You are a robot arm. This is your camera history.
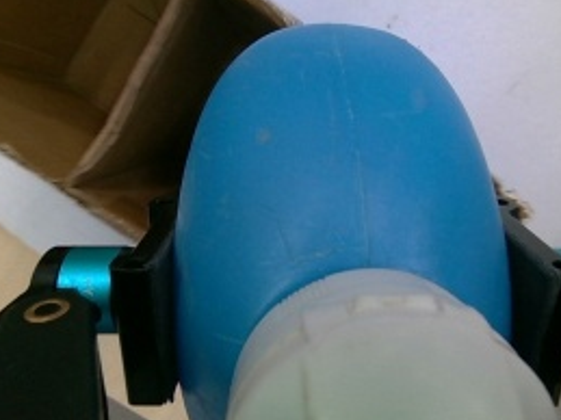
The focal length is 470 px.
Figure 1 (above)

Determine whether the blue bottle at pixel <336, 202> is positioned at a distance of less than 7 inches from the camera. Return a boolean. true
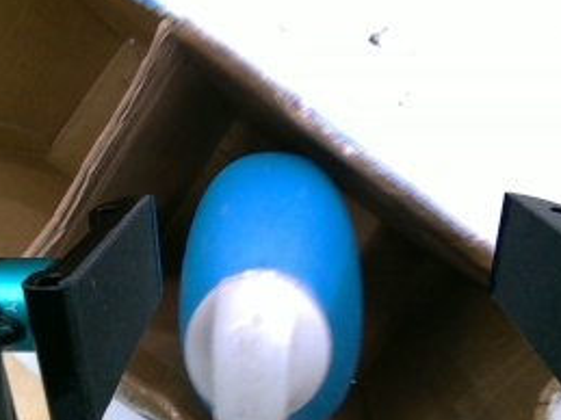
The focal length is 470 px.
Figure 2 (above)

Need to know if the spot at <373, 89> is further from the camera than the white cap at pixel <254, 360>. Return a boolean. true
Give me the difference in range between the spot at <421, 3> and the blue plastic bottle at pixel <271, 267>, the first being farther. 6.9 inches
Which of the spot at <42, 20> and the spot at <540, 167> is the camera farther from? the spot at <540, 167>
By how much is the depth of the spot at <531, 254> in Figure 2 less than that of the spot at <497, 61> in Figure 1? 8.9 inches
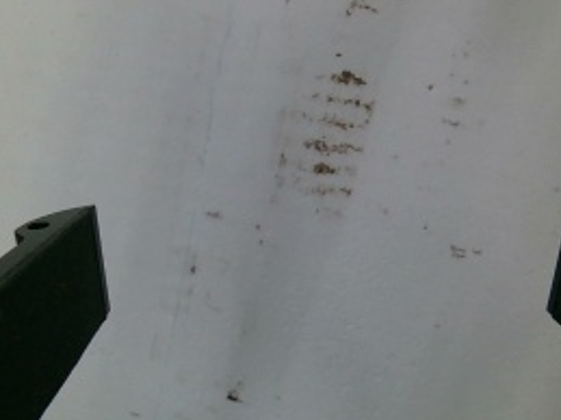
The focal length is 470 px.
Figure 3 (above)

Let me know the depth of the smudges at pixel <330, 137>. 9.1 inches
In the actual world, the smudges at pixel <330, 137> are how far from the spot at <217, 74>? 2.5 inches
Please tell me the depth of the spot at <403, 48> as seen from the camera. 8.8 inches
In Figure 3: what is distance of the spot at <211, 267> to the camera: 9.7 inches
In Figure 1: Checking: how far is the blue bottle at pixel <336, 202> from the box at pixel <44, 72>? 11.7 inches
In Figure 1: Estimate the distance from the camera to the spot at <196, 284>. 3.3 inches
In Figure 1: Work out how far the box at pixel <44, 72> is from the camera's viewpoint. 12.2 inches
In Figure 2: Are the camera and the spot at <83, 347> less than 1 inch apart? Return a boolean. false
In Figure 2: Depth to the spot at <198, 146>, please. 9.8 inches
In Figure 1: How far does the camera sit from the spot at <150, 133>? 8.4 inches
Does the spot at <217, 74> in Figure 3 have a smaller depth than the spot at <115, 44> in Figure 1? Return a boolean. true
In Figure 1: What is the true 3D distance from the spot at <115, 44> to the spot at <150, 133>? 6.1 inches
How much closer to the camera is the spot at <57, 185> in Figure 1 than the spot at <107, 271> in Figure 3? 2.8 inches
